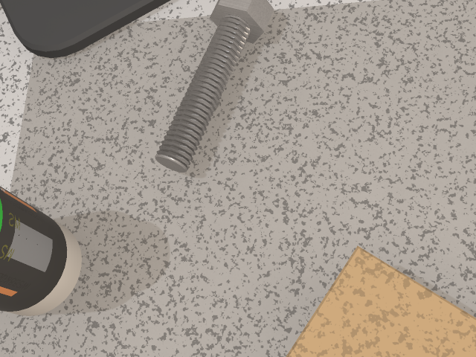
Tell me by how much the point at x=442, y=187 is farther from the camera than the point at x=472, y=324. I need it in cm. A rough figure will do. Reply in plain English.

The camera's distance to the point at x=442, y=187 is greater than its distance to the point at x=472, y=324 by 6 cm.

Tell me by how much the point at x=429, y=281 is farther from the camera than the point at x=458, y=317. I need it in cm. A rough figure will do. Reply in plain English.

The camera's distance to the point at x=429, y=281 is greater than its distance to the point at x=458, y=317 by 4 cm.

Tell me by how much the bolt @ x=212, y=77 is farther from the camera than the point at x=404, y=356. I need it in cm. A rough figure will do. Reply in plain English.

The camera's distance to the bolt @ x=212, y=77 is greater than its distance to the point at x=404, y=356 by 7 cm.

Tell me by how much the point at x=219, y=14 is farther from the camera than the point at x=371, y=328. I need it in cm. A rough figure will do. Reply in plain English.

The camera's distance to the point at x=219, y=14 is greater than its distance to the point at x=371, y=328 by 8 cm.

